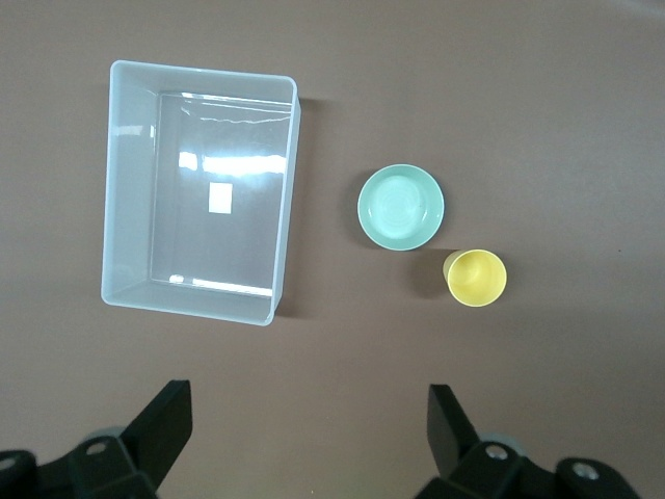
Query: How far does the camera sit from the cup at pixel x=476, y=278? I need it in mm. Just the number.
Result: 596
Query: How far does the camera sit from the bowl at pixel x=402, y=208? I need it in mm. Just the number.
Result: 605
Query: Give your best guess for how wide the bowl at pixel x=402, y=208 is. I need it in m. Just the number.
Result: 0.12
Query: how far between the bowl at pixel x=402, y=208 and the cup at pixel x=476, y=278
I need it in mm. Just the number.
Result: 150
